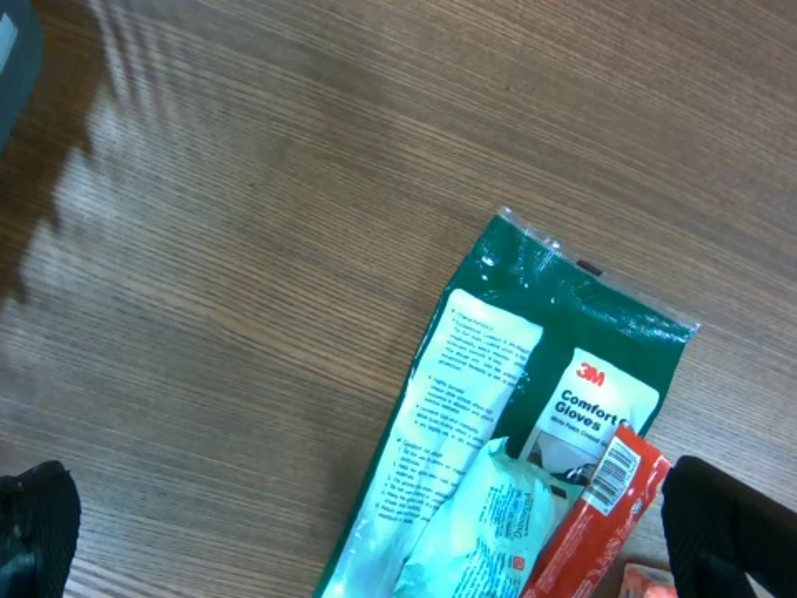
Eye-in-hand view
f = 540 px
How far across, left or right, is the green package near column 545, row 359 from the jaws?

Right: 8.2 centimeters.

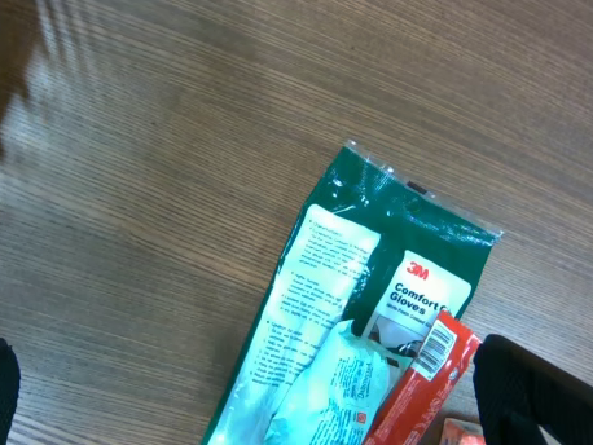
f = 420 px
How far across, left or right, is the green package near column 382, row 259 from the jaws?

Right: 8.2 centimeters.

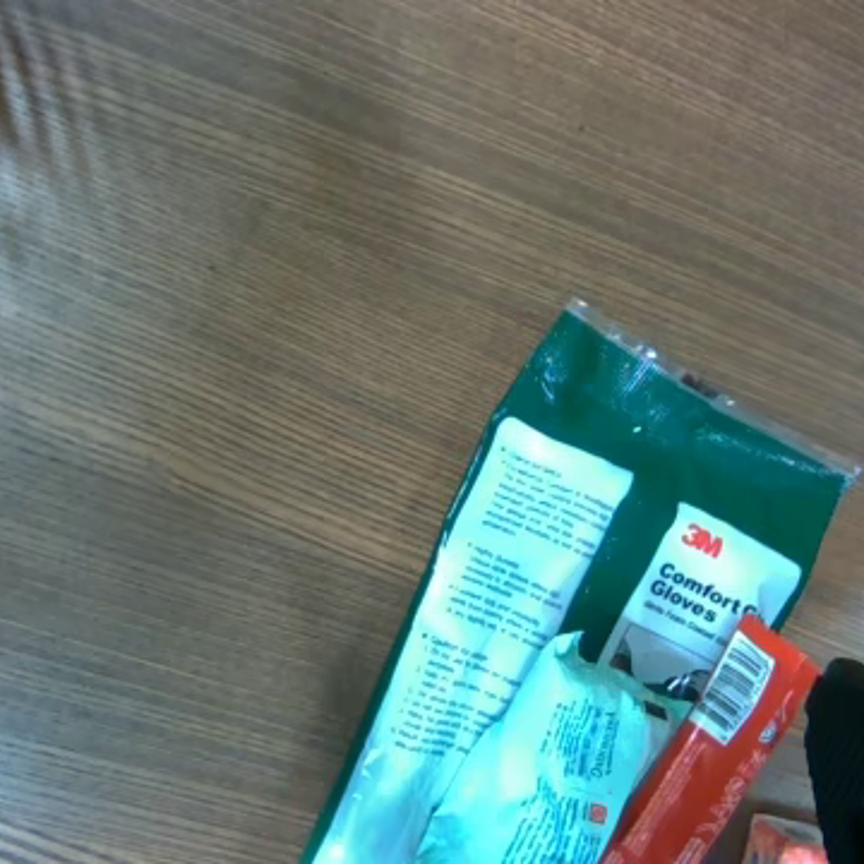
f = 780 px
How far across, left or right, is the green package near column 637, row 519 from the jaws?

Right: 8.2 centimeters.

